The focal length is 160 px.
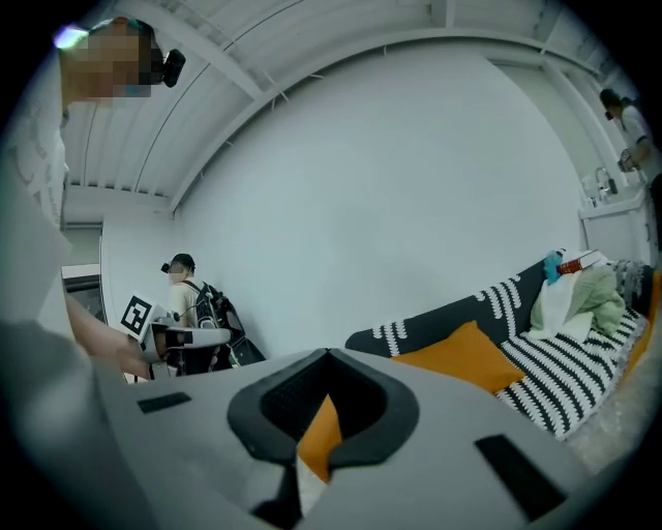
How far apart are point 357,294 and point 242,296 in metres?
0.915

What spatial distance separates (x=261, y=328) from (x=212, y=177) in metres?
1.637

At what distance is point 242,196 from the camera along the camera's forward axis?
113.7 cm

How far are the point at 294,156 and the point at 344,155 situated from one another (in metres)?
0.385

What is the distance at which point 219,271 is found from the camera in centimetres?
124.6

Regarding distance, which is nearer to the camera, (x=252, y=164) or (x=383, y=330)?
(x=383, y=330)

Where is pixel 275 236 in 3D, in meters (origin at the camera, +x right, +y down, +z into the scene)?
(-0.381, -0.217, 1.027)

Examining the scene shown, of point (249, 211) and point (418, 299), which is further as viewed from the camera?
point (249, 211)

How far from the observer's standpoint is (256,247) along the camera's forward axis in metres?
1.089

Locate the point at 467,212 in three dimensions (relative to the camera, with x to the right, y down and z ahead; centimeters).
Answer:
(71.0, -28.9, 63.5)

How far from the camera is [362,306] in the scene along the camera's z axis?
855 millimetres

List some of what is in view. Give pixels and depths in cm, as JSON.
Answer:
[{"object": "orange pillow", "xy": [461, 356], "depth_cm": 43.9}]

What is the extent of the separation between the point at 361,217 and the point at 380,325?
612 millimetres

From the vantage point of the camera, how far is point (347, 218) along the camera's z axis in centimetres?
86.2

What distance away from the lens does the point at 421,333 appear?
2.269 ft

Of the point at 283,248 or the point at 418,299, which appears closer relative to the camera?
the point at 418,299

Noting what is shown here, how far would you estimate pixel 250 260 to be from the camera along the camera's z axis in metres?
1.110

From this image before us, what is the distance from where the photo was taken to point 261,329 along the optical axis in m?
1.103
